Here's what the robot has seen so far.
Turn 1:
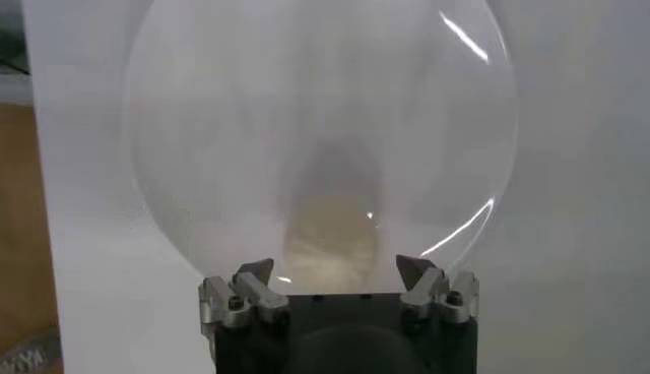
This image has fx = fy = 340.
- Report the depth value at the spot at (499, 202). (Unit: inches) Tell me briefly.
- Depth: 12 inches.
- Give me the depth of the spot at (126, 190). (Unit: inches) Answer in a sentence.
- I'd say 11 inches.
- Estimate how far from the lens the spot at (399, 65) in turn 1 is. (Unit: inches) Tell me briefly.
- 11 inches, roughly.
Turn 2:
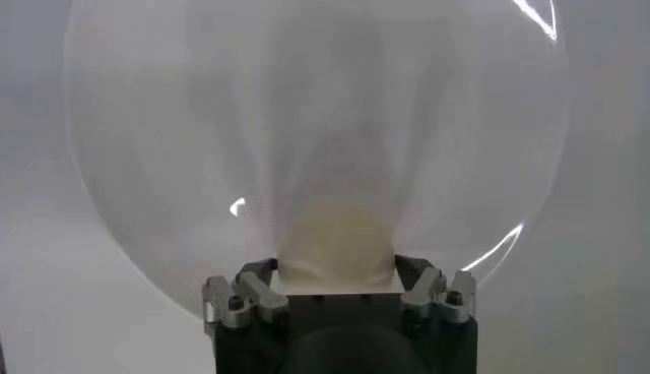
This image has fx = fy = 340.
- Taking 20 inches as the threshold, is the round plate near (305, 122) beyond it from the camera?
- nope
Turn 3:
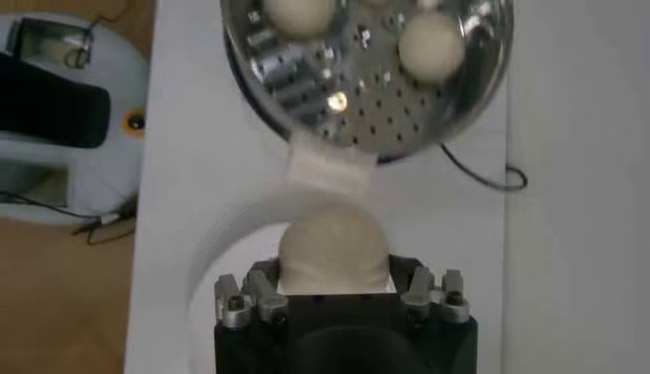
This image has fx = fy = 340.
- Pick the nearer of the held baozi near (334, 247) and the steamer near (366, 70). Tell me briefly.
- Going with the held baozi.
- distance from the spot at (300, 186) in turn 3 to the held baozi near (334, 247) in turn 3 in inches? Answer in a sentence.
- I'd say 12 inches.
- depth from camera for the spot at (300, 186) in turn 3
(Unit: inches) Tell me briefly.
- 20 inches, roughly.
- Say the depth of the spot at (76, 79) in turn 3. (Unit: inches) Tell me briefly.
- Depth: 36 inches.
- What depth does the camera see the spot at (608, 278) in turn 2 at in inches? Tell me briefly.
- Somewhere near 11 inches.
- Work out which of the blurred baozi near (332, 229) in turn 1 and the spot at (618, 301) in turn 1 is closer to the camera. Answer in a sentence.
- That's the blurred baozi near (332, 229) in turn 1.
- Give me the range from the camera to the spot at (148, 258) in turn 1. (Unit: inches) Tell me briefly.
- About 11 inches from the camera.
